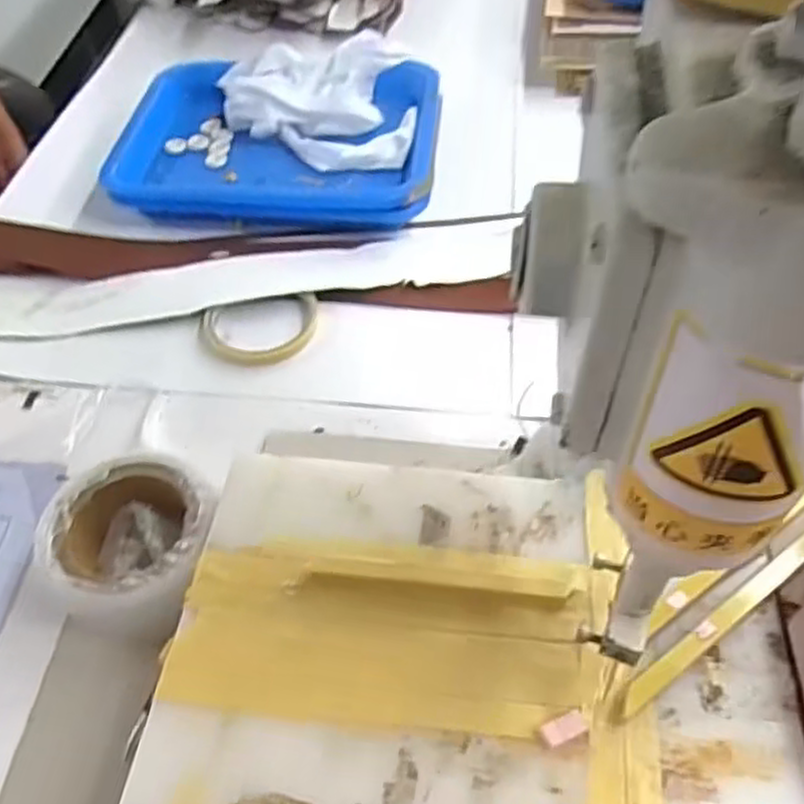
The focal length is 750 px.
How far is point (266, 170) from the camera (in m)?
0.69
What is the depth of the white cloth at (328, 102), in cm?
72.0
